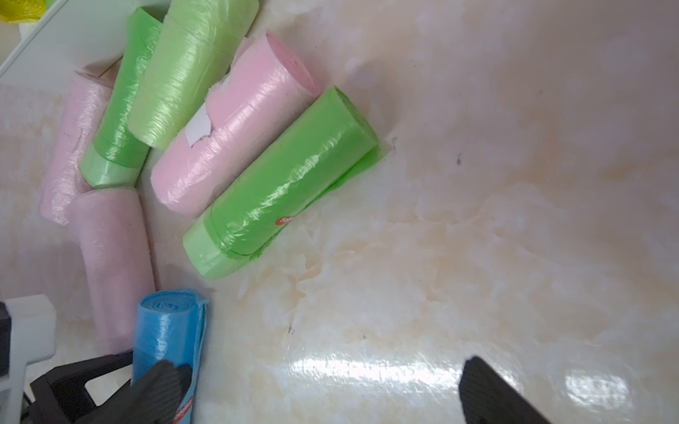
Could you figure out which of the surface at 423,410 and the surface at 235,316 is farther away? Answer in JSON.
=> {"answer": "surface at 235,316"}
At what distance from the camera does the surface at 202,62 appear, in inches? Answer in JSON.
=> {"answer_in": 8.6}
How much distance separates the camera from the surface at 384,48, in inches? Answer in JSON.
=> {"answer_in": 8.1}
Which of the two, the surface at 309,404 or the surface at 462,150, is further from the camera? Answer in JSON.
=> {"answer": "surface at 309,404"}
